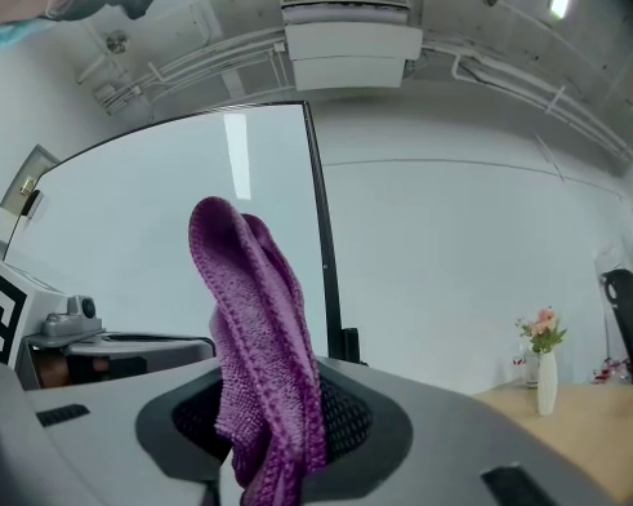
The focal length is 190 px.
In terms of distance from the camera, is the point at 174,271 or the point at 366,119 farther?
the point at 366,119

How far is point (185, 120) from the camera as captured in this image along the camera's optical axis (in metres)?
0.418

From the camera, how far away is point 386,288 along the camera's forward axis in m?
0.937

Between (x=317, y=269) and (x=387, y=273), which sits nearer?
(x=317, y=269)

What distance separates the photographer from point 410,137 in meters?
1.327

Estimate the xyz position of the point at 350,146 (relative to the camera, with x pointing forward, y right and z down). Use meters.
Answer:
(1.297, 0.251, -0.741)

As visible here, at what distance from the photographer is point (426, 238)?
103.2 cm

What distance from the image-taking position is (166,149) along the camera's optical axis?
0.372 meters

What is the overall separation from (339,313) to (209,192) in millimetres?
318

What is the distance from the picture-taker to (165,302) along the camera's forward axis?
0.824 ft

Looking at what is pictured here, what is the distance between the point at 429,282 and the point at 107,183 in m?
1.313

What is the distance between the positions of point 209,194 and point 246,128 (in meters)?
0.214

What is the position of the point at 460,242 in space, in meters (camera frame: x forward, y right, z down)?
(1.018, 0.821, -0.068)

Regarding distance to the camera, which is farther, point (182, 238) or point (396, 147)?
point (396, 147)

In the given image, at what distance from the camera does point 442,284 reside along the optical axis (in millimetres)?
934

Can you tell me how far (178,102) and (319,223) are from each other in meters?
2.196

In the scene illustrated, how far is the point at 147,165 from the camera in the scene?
34.8 centimetres

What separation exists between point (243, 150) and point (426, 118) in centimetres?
177.7

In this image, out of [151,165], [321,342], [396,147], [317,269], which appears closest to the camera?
[321,342]

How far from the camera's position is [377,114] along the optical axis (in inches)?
56.97

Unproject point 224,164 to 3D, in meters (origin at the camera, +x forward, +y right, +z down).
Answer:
(0.363, -0.186, -0.190)

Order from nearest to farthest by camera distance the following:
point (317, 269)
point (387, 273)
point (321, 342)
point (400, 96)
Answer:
point (321, 342) < point (317, 269) < point (387, 273) < point (400, 96)

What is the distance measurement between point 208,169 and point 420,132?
1635mm
